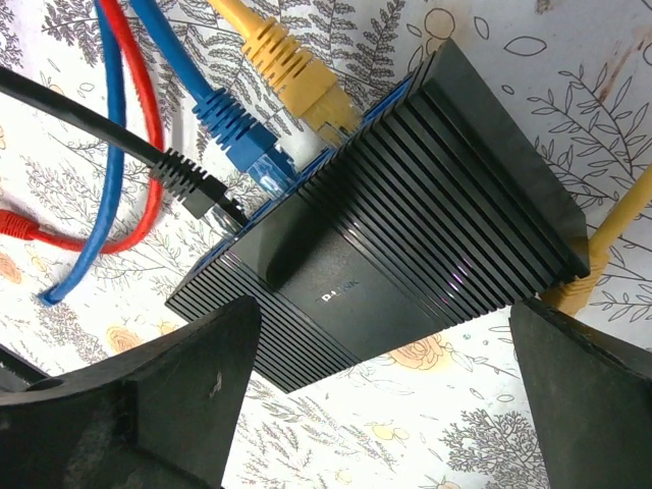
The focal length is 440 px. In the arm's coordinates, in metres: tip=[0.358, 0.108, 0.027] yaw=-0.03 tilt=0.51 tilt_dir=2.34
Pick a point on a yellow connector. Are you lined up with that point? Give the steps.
Yellow connector: pixel (297, 75)
Where the gripper would land: (384, 303)
Gap right in the image ~ -0.022 m
Gap up in the image ~ 0.072 m
Image right, in the arm's axes = (cos(yaw), sin(yaw)) = (cos(-0.03), sin(-0.03)) = (1.000, -0.030)
Image up, in the arm's axes = (-sin(yaw), cos(yaw)) = (0.030, 1.000)
Move = gap right * image right + gap up * image up = -0.022 * (1.000, -0.030) + 0.072 * (0.030, 1.000) = (-0.020, 0.073) m
Target = tip + move = (0.358, 0.108) + (-0.020, 0.073) = (0.338, 0.181) m
Length of the move = sqrt((-0.020)**2 + 0.073**2) = 0.076 m
Lined up (within 0.02 m)? 0.076 >= 0.02, so no
